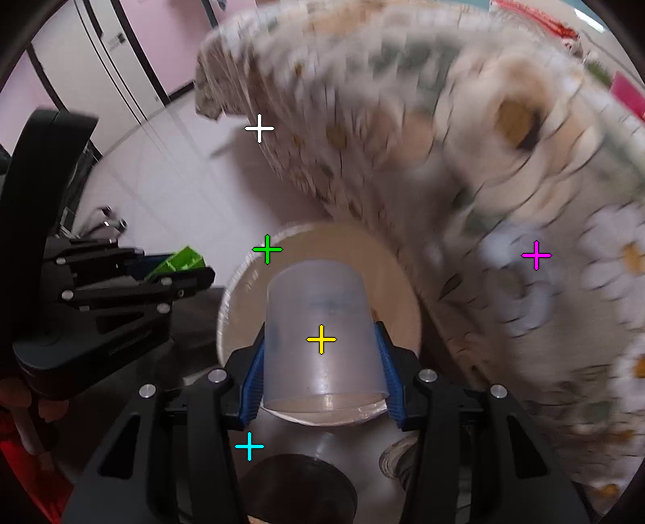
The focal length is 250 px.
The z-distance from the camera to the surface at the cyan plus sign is 0.451 m.
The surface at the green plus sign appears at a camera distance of 0.322 m.
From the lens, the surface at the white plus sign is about 0.294 m away.
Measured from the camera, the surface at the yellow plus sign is 0.083 m away.
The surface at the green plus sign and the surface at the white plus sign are 0.170 m apart.
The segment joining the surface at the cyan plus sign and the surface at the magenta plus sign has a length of 0.626 m.
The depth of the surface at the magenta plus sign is 0.069 m.
